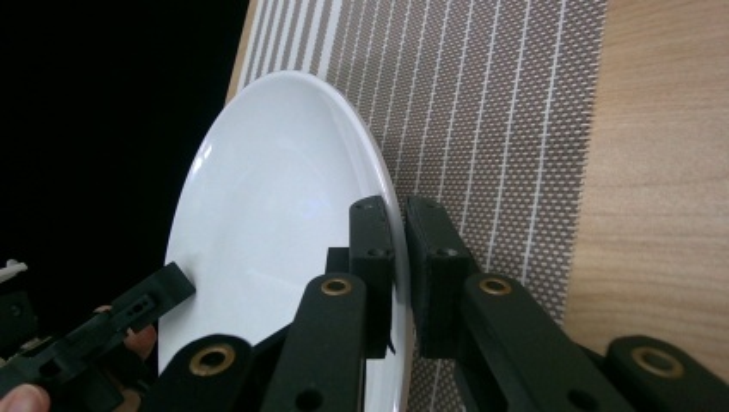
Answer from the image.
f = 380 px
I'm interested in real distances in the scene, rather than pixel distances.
Determine the distance from the spot at x=427, y=290 to the spot at x=432, y=299.
Answer: 0.2 cm
Which is nearer to the camera, would you say: the spot at x=427, y=290 or the spot at x=305, y=145?
[A] the spot at x=427, y=290
[B] the spot at x=305, y=145
Answer: A
How far is the spot at x=404, y=375 from me, looking through this camera?
[A] 4.2 cm
[B] 8.2 cm
[C] 2.1 cm
Answer: B
What's the depth of the spot at x=291, y=42 in this frame?
[A] 17.3 cm
[B] 45.0 cm
[C] 72.8 cm
[D] 27.9 cm
Answer: D
Quick check: how far is the spot at x=404, y=375 from the spot at x=305, y=145?
[A] 11.8 cm
[B] 6.5 cm
Answer: A
At what distance from the camera does the spot at x=361, y=290 appear?
[A] 3.4 cm
[B] 6.6 cm
Answer: B
